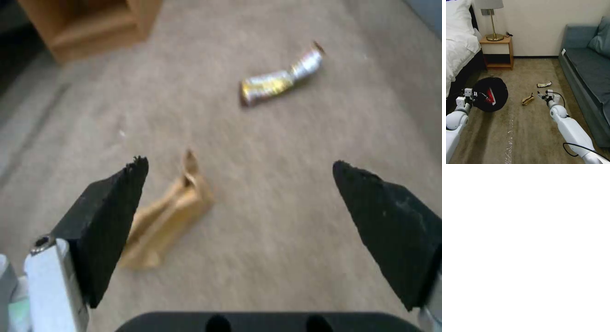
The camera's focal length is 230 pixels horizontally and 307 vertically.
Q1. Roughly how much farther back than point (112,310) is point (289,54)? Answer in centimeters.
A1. 23.4 centimetres.

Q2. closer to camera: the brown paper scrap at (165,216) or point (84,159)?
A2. The brown paper scrap at (165,216).

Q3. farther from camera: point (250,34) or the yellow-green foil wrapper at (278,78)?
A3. Point (250,34).

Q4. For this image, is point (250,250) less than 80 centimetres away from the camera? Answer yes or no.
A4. Yes.

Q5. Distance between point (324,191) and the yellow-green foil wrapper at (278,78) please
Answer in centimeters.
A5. 24.9 centimetres.

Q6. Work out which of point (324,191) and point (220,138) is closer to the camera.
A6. Point (324,191).

